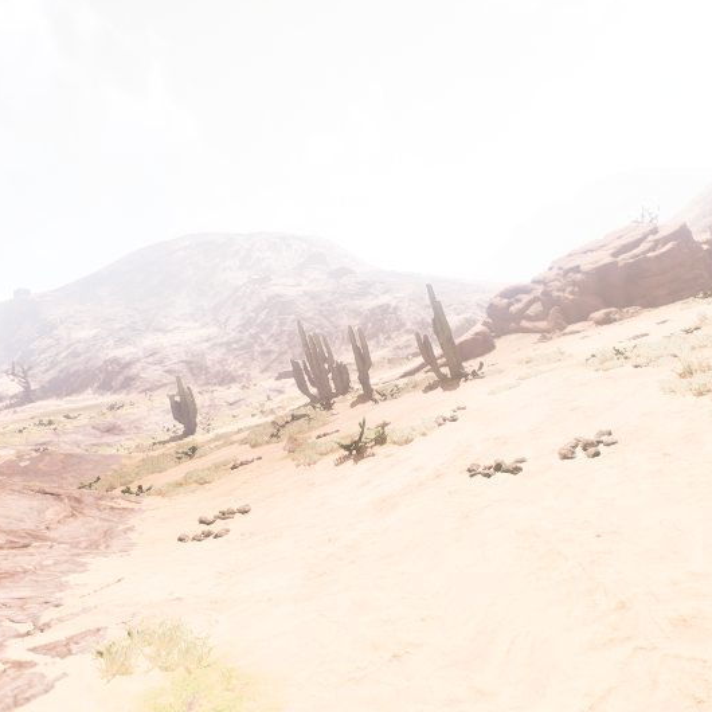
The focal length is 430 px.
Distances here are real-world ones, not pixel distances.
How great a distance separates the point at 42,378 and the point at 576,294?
7388cm

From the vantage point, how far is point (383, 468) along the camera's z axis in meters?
6.79

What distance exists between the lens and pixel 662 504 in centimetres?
314

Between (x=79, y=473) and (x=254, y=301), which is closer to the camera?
(x=79, y=473)

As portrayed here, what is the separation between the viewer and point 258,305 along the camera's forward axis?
71.5 m

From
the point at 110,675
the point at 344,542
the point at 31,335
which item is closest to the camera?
the point at 110,675

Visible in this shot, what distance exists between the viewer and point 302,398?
36.9m

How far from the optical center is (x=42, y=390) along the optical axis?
211ft

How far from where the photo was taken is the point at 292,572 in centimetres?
394

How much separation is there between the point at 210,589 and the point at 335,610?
1261mm

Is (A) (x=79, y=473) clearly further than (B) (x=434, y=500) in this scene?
Yes

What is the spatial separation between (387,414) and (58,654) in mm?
10501

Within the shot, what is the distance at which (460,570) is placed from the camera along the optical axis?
124 inches

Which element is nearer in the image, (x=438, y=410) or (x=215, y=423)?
(x=438, y=410)

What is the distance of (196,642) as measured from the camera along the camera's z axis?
108 inches

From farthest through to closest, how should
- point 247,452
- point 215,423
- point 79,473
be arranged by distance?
point 215,423 > point 79,473 > point 247,452

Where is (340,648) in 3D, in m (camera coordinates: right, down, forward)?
(-0.09, 1.80, 2.65)

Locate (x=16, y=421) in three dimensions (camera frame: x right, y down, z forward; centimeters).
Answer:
(-3362, 655, 4483)

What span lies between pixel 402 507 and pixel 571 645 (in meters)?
2.78

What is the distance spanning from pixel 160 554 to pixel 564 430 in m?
5.32

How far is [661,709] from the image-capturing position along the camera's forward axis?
1.66m

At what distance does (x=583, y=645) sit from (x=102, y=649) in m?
2.65

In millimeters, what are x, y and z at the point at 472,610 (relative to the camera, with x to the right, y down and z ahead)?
(732, 1595, 2642)
